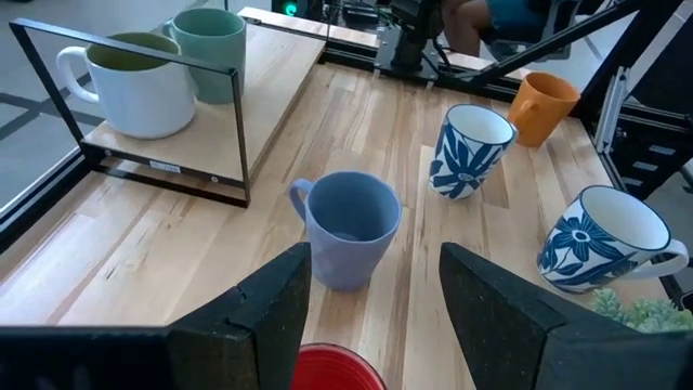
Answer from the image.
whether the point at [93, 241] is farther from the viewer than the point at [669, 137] no
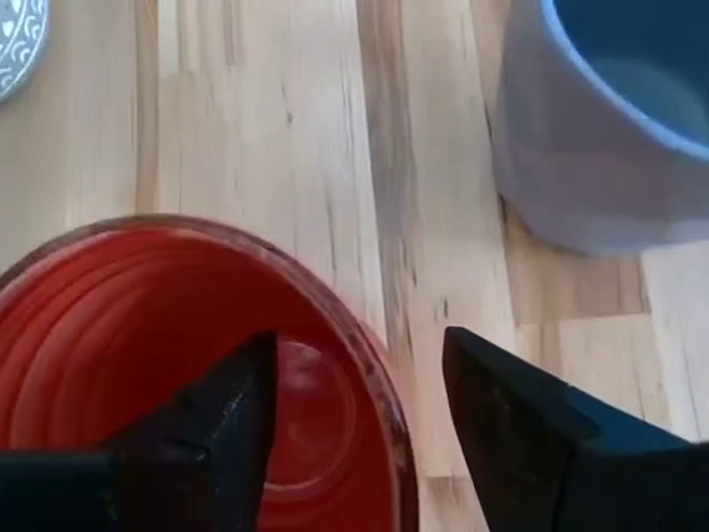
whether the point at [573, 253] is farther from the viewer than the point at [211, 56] no
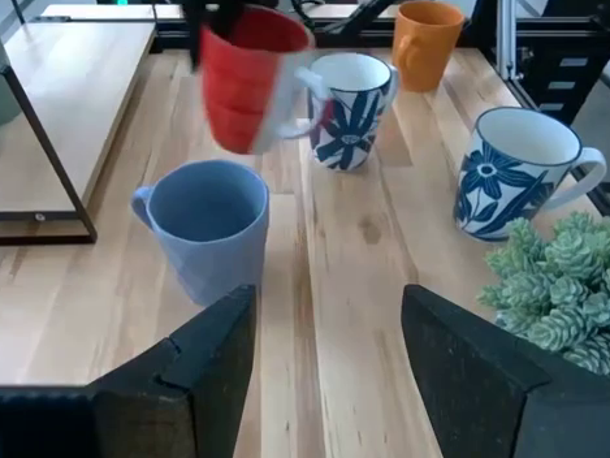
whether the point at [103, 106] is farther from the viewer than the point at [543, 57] no
